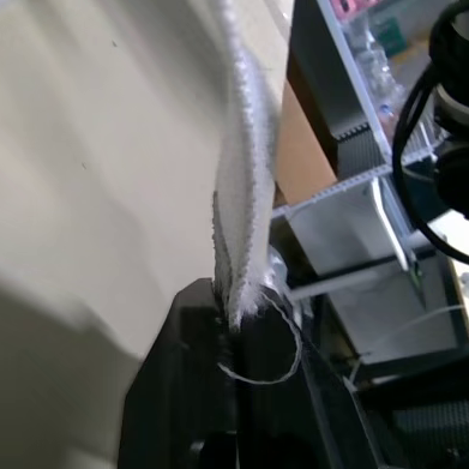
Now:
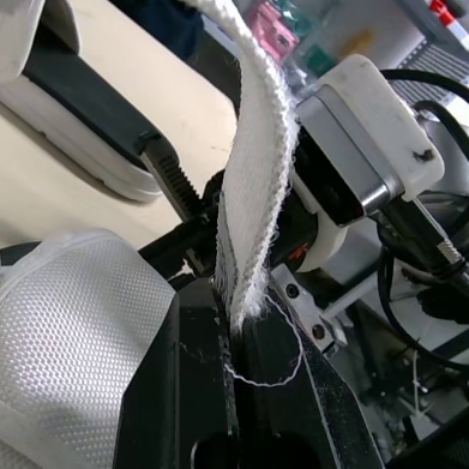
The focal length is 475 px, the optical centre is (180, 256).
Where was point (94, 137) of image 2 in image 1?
out of view
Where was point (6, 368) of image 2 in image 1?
out of view
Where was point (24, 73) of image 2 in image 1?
out of view
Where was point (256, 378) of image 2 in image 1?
on the gripper
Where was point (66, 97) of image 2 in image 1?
out of view
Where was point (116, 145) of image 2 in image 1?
out of view
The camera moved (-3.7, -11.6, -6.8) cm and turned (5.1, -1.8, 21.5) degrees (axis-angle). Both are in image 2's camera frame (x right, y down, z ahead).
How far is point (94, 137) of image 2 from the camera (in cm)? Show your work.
In image 1: out of view, so can't triangulate
Depth: about 29.4 cm
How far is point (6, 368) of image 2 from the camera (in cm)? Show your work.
In image 1: out of view, so can't triangulate
Depth: about 10.8 cm
